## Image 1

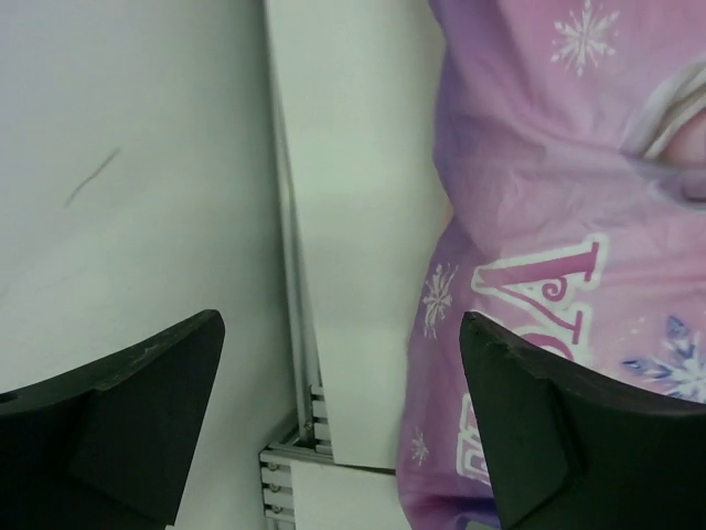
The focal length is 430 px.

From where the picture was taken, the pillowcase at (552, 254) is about 0.240 m away.
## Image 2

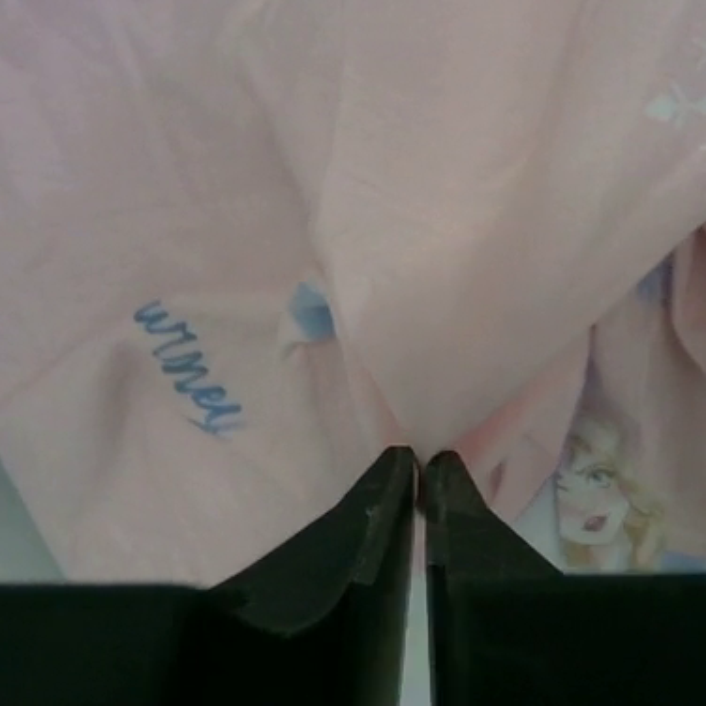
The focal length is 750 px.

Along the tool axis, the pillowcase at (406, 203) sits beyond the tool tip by 0.049 m.
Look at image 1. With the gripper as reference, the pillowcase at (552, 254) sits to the right.
